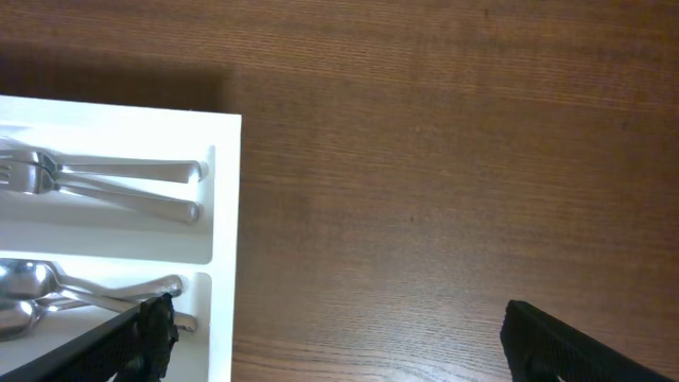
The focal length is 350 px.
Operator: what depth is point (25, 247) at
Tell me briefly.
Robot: Approximately 28.7 cm.
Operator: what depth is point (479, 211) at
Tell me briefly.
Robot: Approximately 31.4 cm.
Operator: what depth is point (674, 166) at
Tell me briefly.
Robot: Approximately 31.2 cm.
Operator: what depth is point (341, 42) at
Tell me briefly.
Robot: Approximately 30.0 cm.
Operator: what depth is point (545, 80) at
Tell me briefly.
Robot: Approximately 30.4 cm.
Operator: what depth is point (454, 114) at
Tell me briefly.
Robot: Approximately 30.6 cm.
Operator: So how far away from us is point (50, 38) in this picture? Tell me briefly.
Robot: It's 29.7 cm away.
